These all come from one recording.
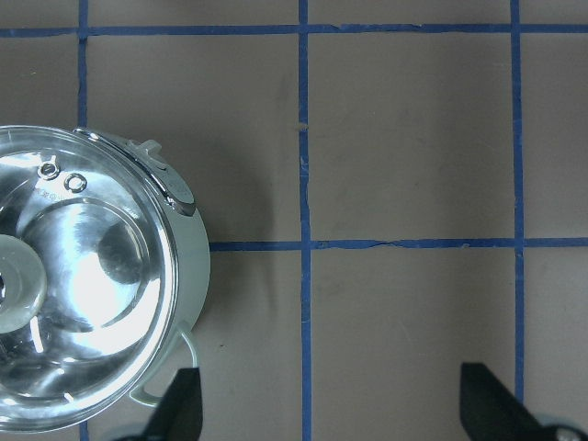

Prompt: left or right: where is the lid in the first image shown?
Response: Left

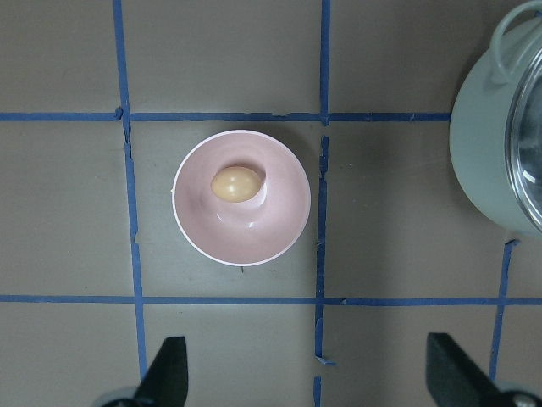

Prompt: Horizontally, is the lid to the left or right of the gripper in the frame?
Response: Right

